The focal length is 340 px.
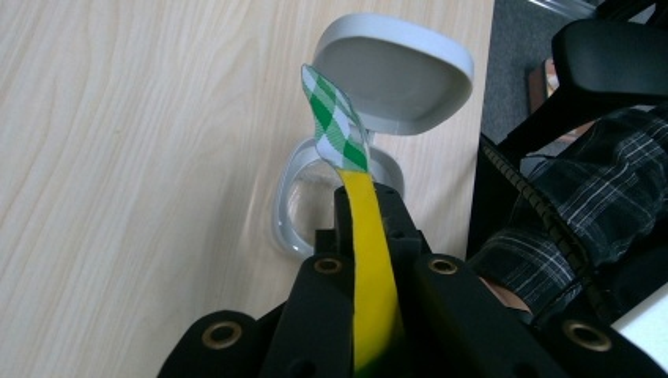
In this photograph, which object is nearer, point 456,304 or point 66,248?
point 456,304

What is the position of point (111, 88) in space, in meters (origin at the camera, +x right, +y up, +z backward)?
(-0.182, 0.082, -0.277)

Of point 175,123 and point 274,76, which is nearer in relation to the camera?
point 175,123

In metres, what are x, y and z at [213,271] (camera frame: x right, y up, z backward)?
(-0.096, -0.066, -0.271)

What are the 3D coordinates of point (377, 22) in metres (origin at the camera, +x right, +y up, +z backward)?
(0.017, 0.065, -0.132)

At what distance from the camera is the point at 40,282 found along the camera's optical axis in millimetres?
245

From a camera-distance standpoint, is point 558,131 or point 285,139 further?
point 558,131

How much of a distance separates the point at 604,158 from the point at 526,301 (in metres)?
0.165

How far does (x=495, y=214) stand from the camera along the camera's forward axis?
0.361 metres

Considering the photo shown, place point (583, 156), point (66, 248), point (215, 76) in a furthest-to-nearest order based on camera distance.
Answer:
point (583, 156)
point (215, 76)
point (66, 248)

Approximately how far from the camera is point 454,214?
1.073 feet

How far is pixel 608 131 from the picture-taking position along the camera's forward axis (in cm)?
34.6

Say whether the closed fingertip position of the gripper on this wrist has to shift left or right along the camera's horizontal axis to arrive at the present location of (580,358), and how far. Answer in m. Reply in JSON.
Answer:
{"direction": "right", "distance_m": 0.028}

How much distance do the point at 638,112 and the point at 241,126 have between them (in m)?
0.398

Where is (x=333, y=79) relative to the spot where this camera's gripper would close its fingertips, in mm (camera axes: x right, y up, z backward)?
(-10, 63, -58)

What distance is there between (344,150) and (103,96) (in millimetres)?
261

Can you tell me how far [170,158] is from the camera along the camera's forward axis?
0.279m

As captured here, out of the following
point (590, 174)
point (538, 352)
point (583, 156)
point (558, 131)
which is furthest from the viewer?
point (558, 131)

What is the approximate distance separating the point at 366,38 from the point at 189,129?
203 mm

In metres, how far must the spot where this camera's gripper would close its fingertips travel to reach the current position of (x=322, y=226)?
0.184

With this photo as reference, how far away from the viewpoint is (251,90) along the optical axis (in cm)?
30.3

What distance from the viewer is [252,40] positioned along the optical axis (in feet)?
1.019

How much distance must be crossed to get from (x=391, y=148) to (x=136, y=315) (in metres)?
0.251

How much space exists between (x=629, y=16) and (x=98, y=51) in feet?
5.303

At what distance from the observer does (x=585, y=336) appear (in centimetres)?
5.7

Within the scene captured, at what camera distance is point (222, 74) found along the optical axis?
299 millimetres

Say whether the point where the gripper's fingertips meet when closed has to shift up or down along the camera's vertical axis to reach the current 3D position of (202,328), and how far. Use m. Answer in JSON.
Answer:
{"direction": "down", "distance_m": 0.016}
